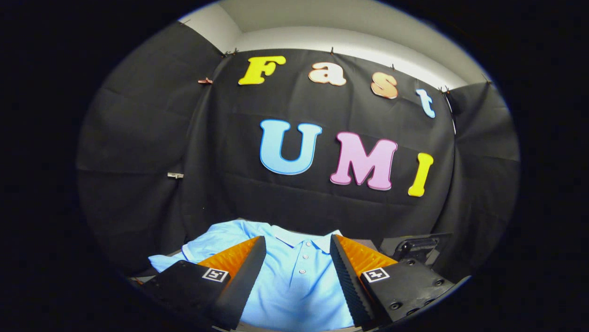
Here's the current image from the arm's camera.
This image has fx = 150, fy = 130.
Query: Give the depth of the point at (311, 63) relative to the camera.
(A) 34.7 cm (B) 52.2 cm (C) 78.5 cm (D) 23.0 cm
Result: (C) 78.5 cm
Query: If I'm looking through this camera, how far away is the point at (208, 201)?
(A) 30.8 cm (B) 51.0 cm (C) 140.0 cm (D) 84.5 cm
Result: (D) 84.5 cm
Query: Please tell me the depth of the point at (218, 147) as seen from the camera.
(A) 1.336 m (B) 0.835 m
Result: (B) 0.835 m
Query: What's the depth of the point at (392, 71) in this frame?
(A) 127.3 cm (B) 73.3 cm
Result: (B) 73.3 cm
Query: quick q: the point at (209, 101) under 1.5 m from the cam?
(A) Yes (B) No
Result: (A) Yes
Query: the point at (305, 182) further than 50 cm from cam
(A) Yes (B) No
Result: (A) Yes
